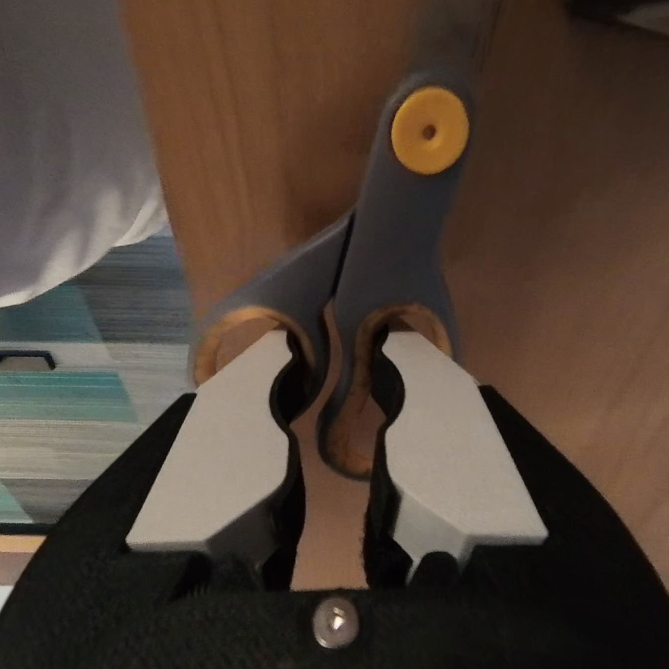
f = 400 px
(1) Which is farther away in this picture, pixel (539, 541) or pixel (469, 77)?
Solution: Pixel (469, 77)
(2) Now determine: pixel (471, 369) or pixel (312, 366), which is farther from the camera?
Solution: Pixel (471, 369)
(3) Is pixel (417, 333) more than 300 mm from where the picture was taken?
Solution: Nope
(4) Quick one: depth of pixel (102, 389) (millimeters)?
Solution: Roughly 1804 mm
